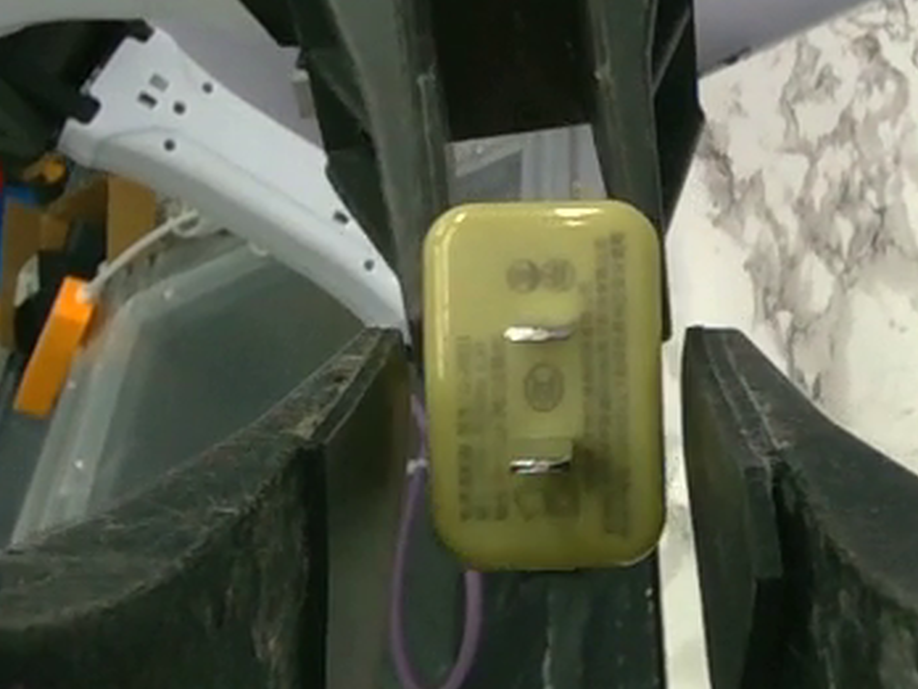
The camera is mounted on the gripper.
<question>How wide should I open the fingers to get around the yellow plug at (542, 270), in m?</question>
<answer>0.025m.</answer>
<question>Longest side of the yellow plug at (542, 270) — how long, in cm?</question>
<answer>4.0cm.</answer>
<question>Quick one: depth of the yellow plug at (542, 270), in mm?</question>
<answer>126mm.</answer>
